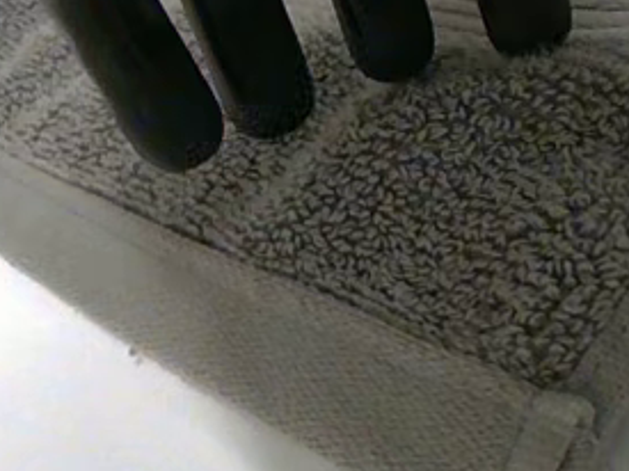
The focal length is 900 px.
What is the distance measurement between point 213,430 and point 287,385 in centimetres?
1.3

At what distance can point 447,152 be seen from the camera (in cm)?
14.2

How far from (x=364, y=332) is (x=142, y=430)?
0.132 ft

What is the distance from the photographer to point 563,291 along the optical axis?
116 mm

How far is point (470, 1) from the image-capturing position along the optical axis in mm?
160

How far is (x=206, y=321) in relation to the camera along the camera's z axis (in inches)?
5.94

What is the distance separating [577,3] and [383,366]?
7.1 cm

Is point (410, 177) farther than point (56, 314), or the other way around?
point (56, 314)

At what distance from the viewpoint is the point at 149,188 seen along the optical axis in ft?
0.59

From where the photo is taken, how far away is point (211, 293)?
154 millimetres

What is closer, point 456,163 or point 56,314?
point 456,163

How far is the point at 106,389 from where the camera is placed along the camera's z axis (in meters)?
0.16

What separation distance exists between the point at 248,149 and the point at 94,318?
0.04m

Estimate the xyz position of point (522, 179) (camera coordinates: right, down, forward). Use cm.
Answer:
(3.1, -0.8, 13.2)

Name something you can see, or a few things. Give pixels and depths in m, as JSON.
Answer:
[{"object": "towel", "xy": [442, 204], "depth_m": 0.137}]

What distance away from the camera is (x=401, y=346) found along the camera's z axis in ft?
0.41

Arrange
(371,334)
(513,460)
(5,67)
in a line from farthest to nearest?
1. (5,67)
2. (371,334)
3. (513,460)

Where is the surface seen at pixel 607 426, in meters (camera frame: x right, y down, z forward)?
(0.034, 0.022, 0.102)
